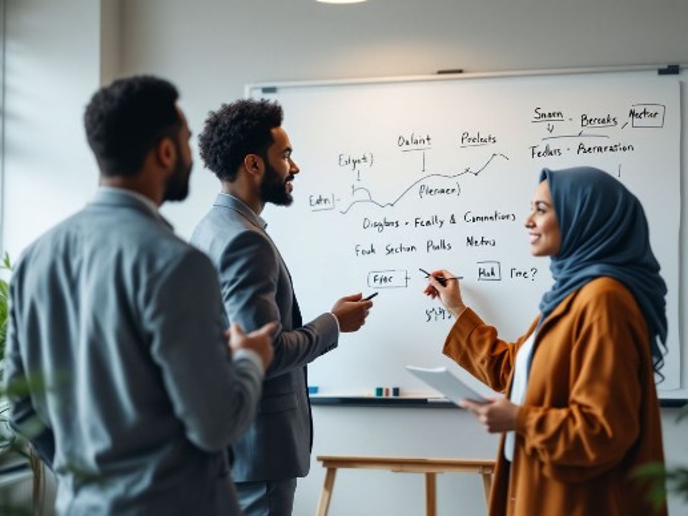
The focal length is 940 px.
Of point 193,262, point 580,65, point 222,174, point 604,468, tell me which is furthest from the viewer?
point 580,65

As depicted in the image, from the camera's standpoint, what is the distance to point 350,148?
358cm

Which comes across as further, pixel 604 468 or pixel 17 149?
pixel 17 149

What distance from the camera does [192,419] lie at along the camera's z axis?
1537 mm

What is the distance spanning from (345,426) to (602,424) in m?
1.80

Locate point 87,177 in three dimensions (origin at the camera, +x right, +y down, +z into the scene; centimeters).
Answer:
(-100, -31, 371)

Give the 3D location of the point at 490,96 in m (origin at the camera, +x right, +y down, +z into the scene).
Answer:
(0.54, -0.59, 3.45)

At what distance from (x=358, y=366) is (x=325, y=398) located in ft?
0.57

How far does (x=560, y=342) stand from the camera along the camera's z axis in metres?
2.02

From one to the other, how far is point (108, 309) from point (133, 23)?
256cm

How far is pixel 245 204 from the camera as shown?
245cm

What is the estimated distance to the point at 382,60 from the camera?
11.8ft

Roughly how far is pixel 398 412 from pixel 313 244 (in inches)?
28.2

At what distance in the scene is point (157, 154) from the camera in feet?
5.39

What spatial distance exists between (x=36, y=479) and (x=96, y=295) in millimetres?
2102

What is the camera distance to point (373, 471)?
358 cm

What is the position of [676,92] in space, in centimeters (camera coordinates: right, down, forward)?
(117, -58, 328)

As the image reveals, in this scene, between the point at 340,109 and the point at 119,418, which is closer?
the point at 119,418

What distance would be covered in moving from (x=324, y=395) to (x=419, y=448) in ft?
1.35

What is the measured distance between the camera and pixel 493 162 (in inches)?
136

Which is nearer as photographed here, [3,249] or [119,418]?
[119,418]

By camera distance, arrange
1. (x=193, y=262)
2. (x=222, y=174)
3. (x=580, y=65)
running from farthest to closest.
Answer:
1. (x=580, y=65)
2. (x=222, y=174)
3. (x=193, y=262)

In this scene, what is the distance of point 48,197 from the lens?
375 cm
